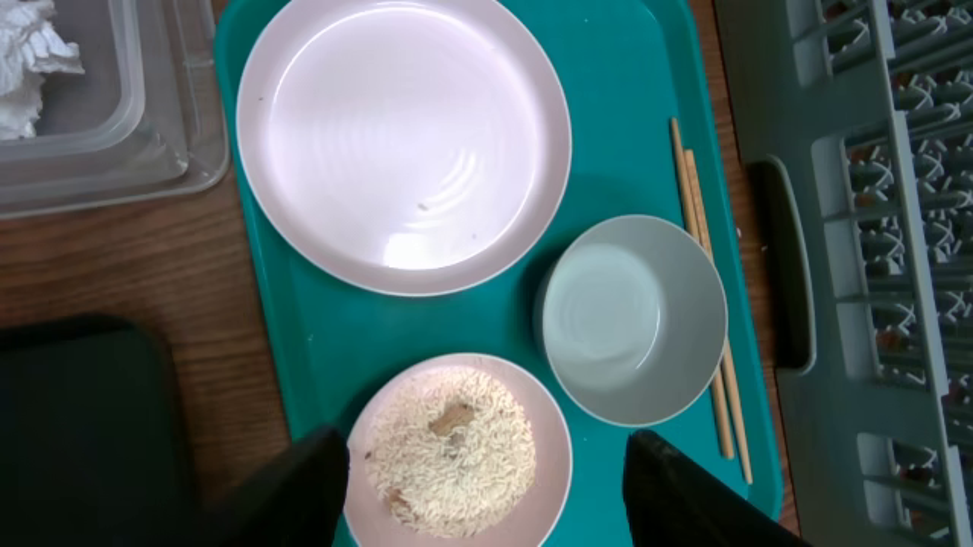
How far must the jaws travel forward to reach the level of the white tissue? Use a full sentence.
Along the tool axis, the white tissue sits beyond the tool tip by 16.8 centimetres.
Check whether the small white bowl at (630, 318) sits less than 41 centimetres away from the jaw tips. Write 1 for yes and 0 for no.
1
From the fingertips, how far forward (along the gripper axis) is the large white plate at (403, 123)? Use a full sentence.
Projected onto the approach axis, the distance from the fingertips to the large white plate at (403, 123) comes to 22.9 centimetres.
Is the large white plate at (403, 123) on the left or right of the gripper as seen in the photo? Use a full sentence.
In this image, the large white plate at (403, 123) sits on the gripper's left.
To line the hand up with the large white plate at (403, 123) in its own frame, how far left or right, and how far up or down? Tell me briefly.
Move 5.0 centimetres left and 2.4 centimetres up.
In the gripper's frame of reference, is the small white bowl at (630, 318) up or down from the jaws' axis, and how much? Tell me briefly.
The gripper should go 9.7 centimetres down.
